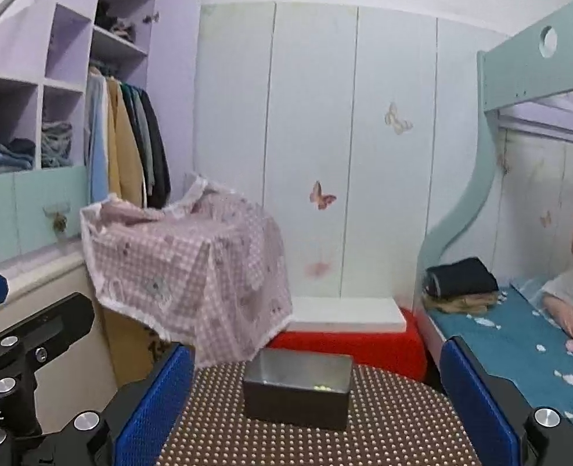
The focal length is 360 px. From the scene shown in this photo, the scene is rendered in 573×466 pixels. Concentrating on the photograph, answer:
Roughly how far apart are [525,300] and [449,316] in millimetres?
517

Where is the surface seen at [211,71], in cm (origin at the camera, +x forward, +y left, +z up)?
(163.1, 38.2, 79.8)

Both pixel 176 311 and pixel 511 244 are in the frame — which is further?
pixel 511 244

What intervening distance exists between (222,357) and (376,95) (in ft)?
4.35

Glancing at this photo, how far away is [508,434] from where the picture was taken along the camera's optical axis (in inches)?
2.52

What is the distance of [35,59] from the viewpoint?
82.4 cm

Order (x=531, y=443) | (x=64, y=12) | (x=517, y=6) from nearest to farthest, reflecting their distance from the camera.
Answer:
(x=531, y=443), (x=64, y=12), (x=517, y=6)

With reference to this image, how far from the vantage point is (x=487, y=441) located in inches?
2.86

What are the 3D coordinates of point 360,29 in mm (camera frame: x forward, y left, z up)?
(1535, -344, 1004)

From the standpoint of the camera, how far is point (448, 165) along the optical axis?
161.5cm

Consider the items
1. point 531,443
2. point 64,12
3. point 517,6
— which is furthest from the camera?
point 517,6

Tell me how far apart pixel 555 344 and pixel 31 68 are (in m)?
2.09

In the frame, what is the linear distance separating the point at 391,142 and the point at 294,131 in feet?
1.52

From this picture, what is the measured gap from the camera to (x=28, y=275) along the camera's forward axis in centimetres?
84.3

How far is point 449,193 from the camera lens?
64.59 inches

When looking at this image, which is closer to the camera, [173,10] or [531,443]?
[531,443]

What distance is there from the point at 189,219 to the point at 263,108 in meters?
0.66

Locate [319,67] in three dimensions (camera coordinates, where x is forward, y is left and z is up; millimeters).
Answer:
(1591, -144, 796)

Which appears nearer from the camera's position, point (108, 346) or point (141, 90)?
point (108, 346)

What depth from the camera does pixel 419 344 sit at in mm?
1429

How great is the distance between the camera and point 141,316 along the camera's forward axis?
3.418 ft

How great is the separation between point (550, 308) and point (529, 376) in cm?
57.3

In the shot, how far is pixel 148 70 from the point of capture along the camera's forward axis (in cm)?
155.2
